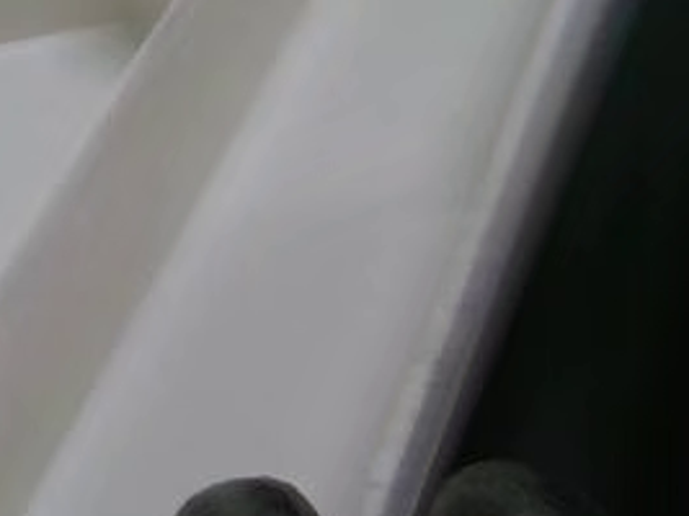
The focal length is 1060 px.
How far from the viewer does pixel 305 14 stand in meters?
0.222

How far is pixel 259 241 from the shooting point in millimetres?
184

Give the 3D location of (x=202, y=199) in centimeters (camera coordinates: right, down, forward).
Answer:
(-2.5, -1.0, 19.1)

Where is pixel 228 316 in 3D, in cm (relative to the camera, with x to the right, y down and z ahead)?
(-1.9, 1.0, 17.1)

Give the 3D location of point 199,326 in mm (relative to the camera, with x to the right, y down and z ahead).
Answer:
(-24, 11, 171)

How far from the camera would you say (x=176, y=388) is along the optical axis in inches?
6.36

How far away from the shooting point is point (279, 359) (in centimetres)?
16.2

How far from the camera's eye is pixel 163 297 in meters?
0.175

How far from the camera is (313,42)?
0.219m

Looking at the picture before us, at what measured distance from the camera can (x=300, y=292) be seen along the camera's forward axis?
17.4 cm

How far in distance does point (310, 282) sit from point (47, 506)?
0.056 metres

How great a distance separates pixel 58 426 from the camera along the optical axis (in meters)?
0.157

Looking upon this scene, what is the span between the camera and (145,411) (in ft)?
0.521
